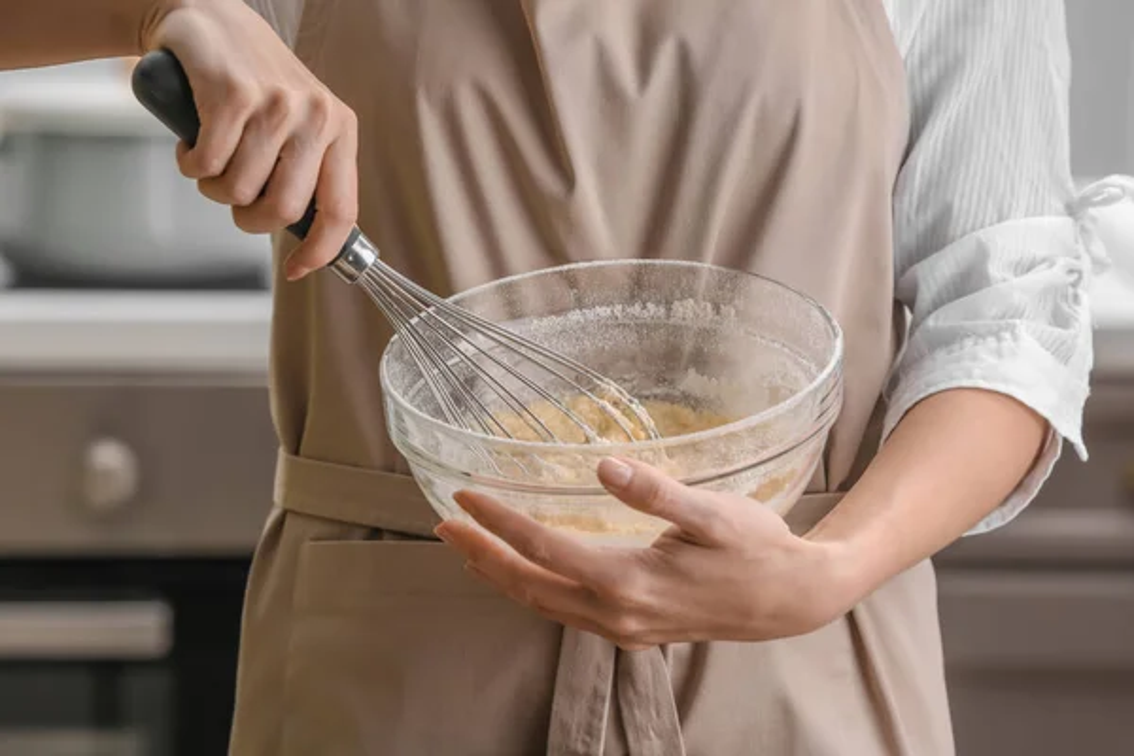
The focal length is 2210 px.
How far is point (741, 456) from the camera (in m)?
1.02
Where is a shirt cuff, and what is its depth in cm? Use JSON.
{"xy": [1008, 380], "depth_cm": 115.3}
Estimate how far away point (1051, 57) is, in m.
1.20
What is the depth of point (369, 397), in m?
1.19
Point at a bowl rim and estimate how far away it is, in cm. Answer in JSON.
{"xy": [628, 445], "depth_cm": 98.4}
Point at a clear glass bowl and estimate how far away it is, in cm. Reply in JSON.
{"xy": [652, 360], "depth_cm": 118.5}
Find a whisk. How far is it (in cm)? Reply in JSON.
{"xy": [431, 322], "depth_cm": 112.3}
